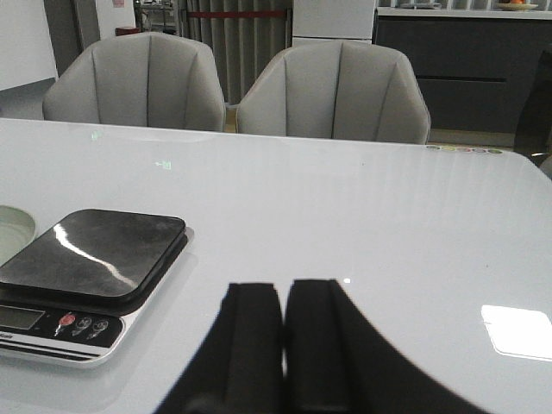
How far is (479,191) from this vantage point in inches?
25.39

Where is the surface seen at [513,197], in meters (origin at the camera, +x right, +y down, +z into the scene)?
(0.352, 0.000, 0.628)

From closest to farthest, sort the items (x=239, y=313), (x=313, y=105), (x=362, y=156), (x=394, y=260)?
1. (x=239, y=313)
2. (x=394, y=260)
3. (x=362, y=156)
4. (x=313, y=105)

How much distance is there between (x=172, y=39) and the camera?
3.926 feet

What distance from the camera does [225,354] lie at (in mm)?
84

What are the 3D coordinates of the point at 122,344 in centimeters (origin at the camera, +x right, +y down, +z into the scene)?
(-11.5, 11.2, 32.5)

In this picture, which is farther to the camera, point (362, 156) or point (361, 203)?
point (362, 156)

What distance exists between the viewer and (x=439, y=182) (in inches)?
26.53

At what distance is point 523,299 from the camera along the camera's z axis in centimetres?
41.5

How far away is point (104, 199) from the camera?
603 mm

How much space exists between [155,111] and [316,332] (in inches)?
47.59

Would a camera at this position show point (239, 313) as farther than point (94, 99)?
No

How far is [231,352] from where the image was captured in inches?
3.33

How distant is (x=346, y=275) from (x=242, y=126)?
2.359ft

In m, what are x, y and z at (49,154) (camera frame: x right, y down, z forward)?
(-0.401, -0.076, 0.768)

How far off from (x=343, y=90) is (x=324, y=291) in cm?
108.1

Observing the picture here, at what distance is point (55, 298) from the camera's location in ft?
1.18

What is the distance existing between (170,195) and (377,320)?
1.167ft

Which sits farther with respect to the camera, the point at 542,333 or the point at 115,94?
the point at 115,94

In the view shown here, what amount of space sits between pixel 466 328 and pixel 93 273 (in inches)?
13.09

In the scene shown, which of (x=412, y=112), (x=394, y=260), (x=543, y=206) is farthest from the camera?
(x=412, y=112)

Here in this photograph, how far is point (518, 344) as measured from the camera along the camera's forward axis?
36.2 cm

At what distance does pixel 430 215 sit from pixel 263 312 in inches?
20.39
